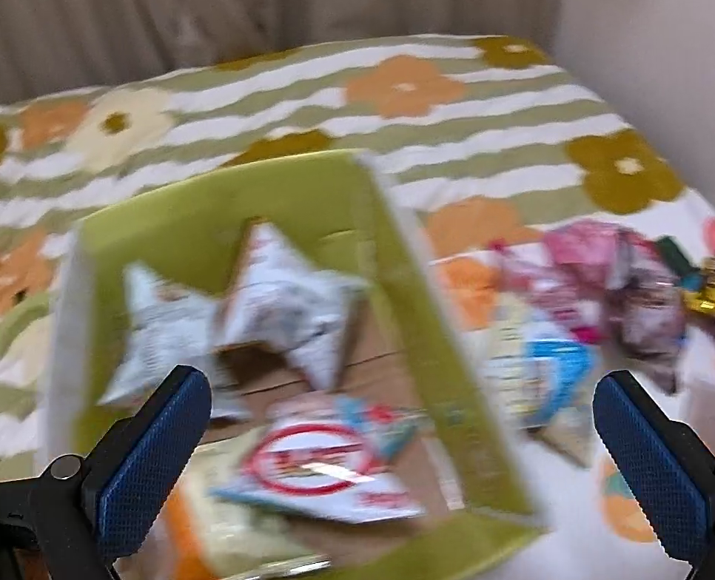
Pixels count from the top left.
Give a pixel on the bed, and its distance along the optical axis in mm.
(x=272, y=101), 855 millimeters
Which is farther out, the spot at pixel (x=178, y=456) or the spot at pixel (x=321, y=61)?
the spot at pixel (x=321, y=61)
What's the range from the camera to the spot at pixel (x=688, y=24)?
about 674 millimeters
